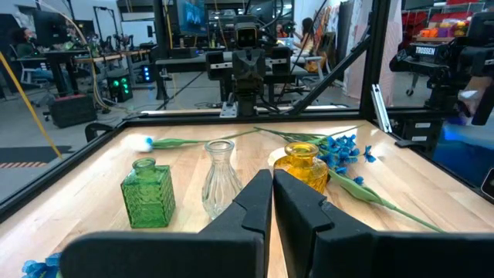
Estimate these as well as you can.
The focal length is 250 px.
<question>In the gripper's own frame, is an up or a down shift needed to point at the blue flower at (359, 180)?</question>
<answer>Down</answer>
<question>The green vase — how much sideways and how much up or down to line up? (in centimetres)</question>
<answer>13.9 cm to the left / 10.3 cm down</answer>
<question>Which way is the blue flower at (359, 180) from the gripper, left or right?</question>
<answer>Right</answer>
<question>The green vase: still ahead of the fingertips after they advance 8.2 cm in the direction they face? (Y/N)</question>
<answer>Y</answer>
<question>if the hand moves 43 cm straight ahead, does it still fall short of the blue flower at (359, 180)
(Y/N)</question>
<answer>N</answer>
